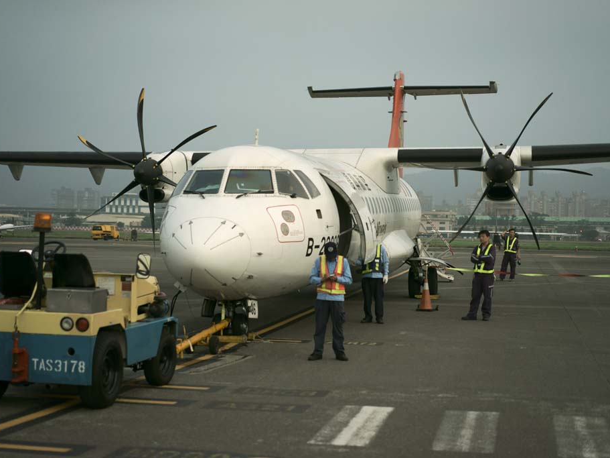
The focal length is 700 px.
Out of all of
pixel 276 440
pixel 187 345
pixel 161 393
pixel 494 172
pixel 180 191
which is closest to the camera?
pixel 276 440

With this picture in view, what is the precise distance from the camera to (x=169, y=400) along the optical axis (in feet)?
23.5

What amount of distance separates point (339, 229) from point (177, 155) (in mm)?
5949

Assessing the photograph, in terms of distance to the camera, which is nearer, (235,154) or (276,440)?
(276,440)

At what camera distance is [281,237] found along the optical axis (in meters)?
10.2

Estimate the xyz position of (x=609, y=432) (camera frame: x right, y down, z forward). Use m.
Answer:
(2.63, 1.76, 6.06)

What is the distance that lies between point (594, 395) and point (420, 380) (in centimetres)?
188

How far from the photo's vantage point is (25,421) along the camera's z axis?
6.29m

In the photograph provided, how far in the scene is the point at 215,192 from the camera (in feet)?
34.7

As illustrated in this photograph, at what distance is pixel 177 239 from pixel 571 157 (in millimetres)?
12096

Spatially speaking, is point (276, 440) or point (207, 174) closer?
point (276, 440)

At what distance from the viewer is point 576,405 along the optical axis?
23.2ft

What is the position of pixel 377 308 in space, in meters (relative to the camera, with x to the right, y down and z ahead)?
(1.35, 1.48, 13.11)

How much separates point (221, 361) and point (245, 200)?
2.36m

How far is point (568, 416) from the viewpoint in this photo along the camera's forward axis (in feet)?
21.8

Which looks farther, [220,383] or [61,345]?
[220,383]

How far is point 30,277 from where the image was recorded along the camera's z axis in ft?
24.3

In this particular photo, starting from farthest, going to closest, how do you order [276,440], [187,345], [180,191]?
[180,191] → [187,345] → [276,440]

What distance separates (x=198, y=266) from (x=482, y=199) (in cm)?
957

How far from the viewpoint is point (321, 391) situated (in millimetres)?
7681

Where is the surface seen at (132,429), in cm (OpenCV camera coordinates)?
(-150, 174, 609)

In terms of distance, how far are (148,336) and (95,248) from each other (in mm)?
36737

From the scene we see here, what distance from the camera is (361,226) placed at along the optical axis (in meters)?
12.8
